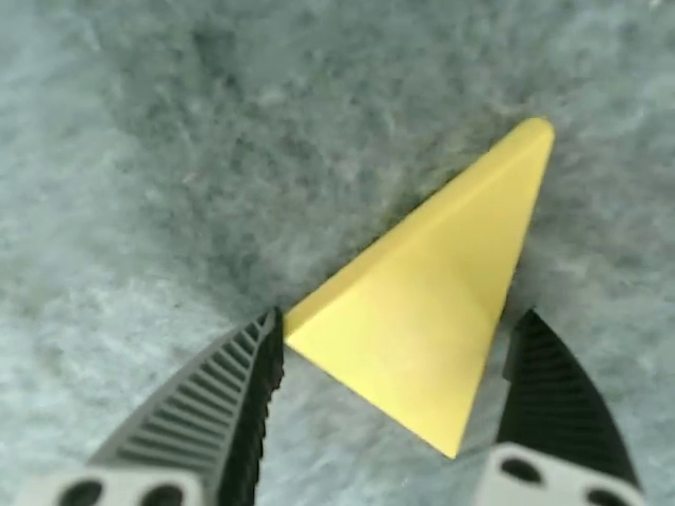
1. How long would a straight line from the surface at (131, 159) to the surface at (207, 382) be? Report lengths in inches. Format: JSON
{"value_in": 1.8}
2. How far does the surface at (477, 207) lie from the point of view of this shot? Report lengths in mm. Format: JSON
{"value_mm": 99}
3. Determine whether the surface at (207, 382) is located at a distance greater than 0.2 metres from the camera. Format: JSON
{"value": false}
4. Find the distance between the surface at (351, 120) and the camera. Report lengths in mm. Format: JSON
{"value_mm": 94}
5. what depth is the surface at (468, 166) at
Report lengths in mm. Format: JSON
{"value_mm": 100}
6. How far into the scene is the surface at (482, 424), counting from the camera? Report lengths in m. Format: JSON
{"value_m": 0.143}
